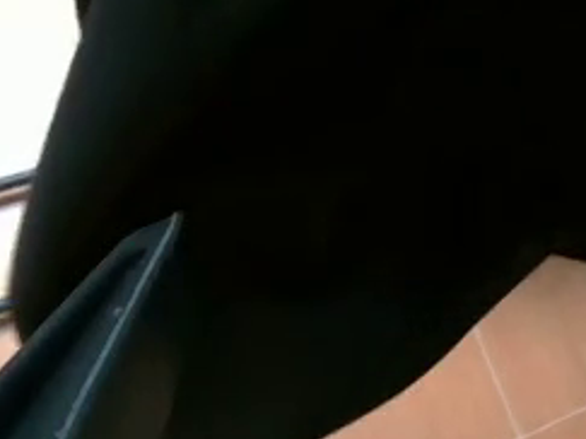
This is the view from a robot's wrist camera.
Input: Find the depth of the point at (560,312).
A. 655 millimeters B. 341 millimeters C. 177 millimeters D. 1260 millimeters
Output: D. 1260 millimeters
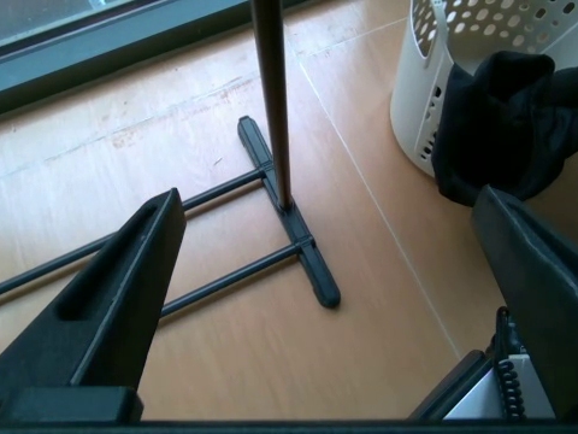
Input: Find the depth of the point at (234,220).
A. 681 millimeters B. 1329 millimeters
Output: A. 681 millimeters
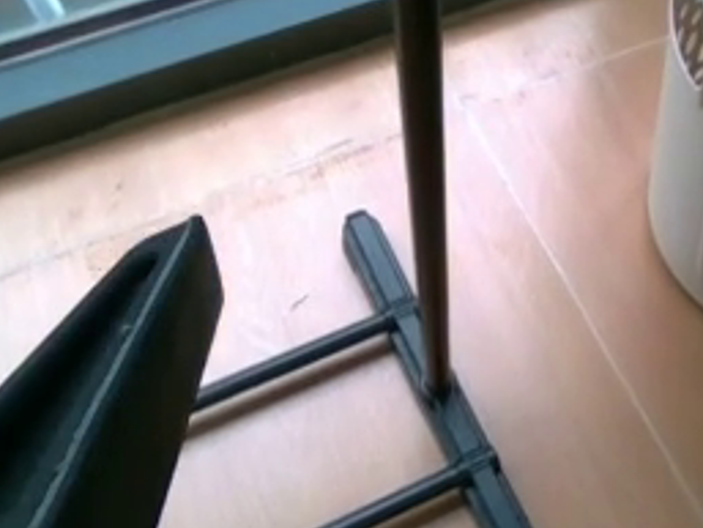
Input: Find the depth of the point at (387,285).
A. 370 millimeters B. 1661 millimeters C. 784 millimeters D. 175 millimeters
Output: C. 784 millimeters
